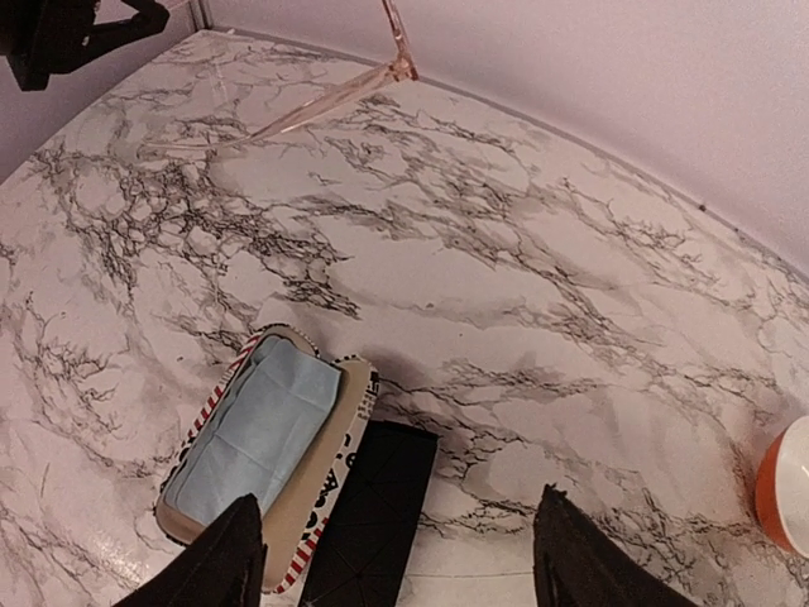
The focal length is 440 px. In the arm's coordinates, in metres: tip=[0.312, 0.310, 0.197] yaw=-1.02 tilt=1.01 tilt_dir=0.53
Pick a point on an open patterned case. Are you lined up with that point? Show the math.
Open patterned case: at (358, 395)
Going straight down, the gripper lands at: (388, 534)
Error right in the picture ≈ -0.018 m
Error up in the picture ≈ 0.083 m
Picture right, in the arm's axes = (cos(yaw), sin(yaw)) = (cos(-1.02), sin(-1.02)) = (0.523, -0.852)
Picture up, in the arm's axes = (-sin(yaw), cos(yaw)) = (0.852, 0.523)
Move = error right · picture right + error up · picture up = -0.018 · (0.523, -0.852) + 0.083 · (0.852, 0.523) = (0.061, 0.059) m
Goal = tip + move = (0.312, 0.310) + (0.061, 0.059) = (0.373, 0.369) m
Length of the move = √(0.061² + 0.059²) = 0.085 m
Lined up (within 0.02 m)? 0.085 ≥ 0.02, so no
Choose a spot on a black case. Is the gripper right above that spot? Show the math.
Black case: at (372, 505)
Going straight down, the gripper lands at: (388, 534)
Error right in the picture ≈ -0.010 m
Error up in the picture ≈ 0.019 m
Picture right, in the arm's axes = (cos(yaw), sin(yaw)) = (cos(-1.02), sin(-1.02)) = (0.523, -0.852)
Picture up, in the arm's axes = (-sin(yaw), cos(yaw)) = (0.852, 0.523)
Move = error right · picture right + error up · picture up = -0.010 · (0.523, -0.852) + 0.019 · (0.852, 0.523) = (0.011, 0.018) m
Goal = tip + move = (0.312, 0.310) + (0.011, 0.018) = (0.323, 0.328) m
Length of the move = √(0.011² + 0.018²) = 0.021 m
Lined up (within 0.02 m)? 0.021 ≥ 0.02, so no
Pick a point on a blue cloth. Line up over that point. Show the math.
Blue cloth: at (259, 436)
Going straight down, the gripper lands at: (388, 534)
Error right in the picture ≈ -0.084 m
Error up in the picture ≈ 0.061 m
Picture right, in the arm's axes = (cos(yaw), sin(yaw)) = (cos(-1.02), sin(-1.02)) = (0.523, -0.852)
Picture up, in the arm's axes = (-sin(yaw), cos(yaw)) = (0.852, 0.523)
Move = error right · picture right + error up · picture up = -0.084 · (0.523, -0.852) + 0.061 · (0.852, 0.523) = (0.008, 0.103) m
Goal = tip + move = (0.312, 0.310) + (0.008, 0.103) = (0.320, 0.413) m
Length of the move = √(0.008² + 0.103²) = 0.103 m
Already lined up (within 0.02 m)? 0.103 ≥ 0.02, so no
